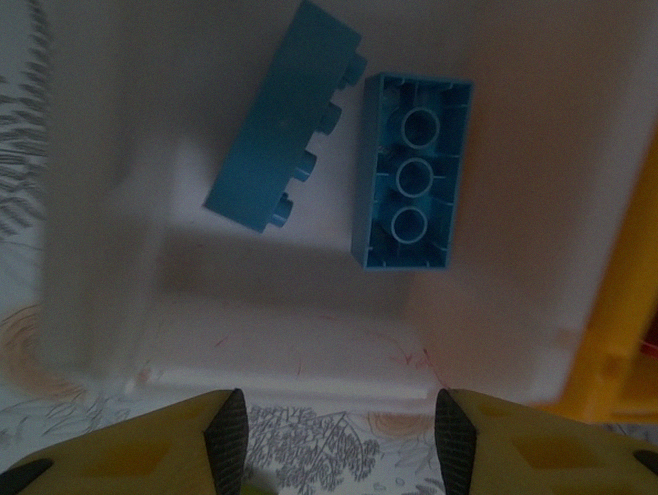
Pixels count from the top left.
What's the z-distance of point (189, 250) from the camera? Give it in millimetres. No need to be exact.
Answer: 159
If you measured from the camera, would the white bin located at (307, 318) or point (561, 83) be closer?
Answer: point (561, 83)
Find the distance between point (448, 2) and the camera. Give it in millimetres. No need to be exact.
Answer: 152
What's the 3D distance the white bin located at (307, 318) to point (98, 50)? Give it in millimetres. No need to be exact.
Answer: 117
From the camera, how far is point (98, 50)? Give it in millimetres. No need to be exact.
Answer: 138
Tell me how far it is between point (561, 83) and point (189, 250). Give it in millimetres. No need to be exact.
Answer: 129
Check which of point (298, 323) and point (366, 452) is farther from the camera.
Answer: point (366, 452)
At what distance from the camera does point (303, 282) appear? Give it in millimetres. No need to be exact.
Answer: 171
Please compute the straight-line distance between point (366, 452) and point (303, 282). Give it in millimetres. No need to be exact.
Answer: 92
